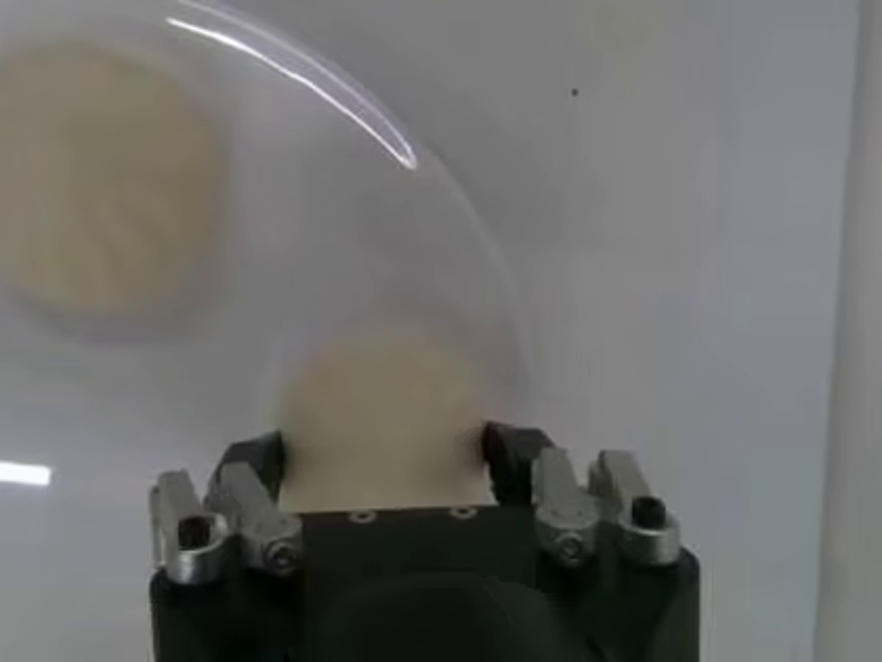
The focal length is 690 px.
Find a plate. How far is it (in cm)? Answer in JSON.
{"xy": [307, 80], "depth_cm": 24.5}
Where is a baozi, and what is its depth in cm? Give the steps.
Pixel: (85, 185)
Endpoints: (70, 313), (99, 43)
Apparent size = √((99 - 70)² + (313 - 43)²) = 272 px
True size ≈ 9.4 cm
Distance = focal length · true size / apparent size = 690 · 9.4 / 272 = 23.8 cm
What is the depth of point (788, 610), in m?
0.313
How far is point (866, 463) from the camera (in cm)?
32.3
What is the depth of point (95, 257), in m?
0.250
